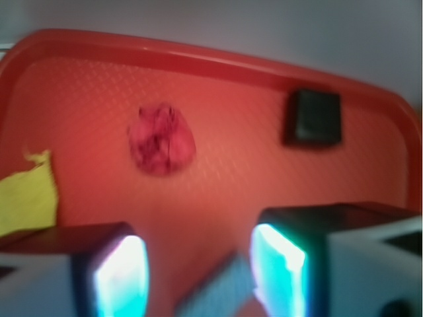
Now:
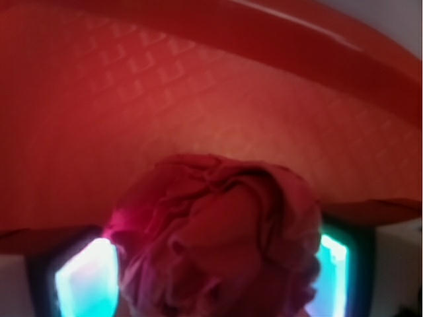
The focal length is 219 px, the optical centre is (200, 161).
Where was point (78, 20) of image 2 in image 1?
[85, 63]
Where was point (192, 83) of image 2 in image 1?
[141, 84]
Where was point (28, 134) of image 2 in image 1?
[71, 116]
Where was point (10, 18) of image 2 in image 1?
[48, 63]
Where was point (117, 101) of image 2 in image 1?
[109, 96]
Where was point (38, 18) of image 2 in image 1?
[64, 63]
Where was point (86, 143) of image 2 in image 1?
[99, 116]
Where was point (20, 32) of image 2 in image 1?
[56, 70]
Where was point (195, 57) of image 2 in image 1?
[141, 72]
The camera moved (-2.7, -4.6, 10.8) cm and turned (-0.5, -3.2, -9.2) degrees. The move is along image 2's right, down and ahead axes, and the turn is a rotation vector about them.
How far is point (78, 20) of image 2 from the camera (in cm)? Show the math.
Same point in image 1: (85, 63)
Lens distortion: too large to triangulate
Depth by eye ~ 8.3 cm
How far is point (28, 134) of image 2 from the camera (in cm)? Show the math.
Same point in image 1: (71, 116)
Lens distortion: too large to triangulate
Depth by eye ~ 7.9 cm
